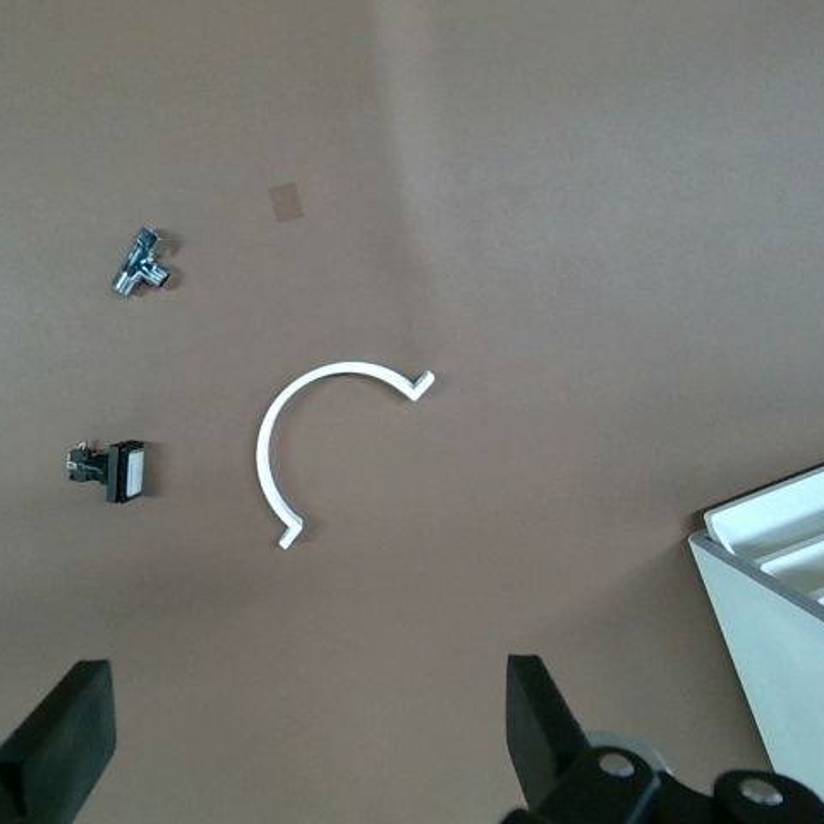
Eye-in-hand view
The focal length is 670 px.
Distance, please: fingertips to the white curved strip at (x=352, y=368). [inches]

16.6 inches away.

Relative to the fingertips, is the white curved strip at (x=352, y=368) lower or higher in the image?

In the image, the white curved strip at (x=352, y=368) appears higher than the fingertips.

